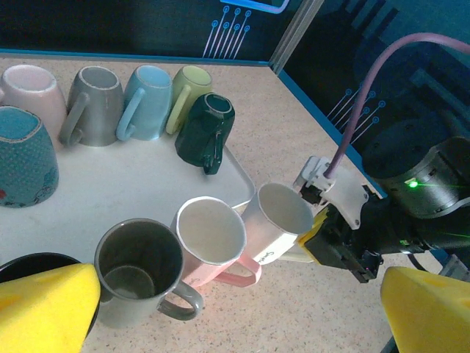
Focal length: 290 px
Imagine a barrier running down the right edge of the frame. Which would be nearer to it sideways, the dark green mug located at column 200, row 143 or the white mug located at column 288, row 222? the white mug
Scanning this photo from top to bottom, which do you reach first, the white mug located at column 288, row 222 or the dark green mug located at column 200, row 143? the dark green mug
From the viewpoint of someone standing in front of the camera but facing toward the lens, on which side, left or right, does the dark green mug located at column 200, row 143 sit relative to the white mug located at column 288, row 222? right
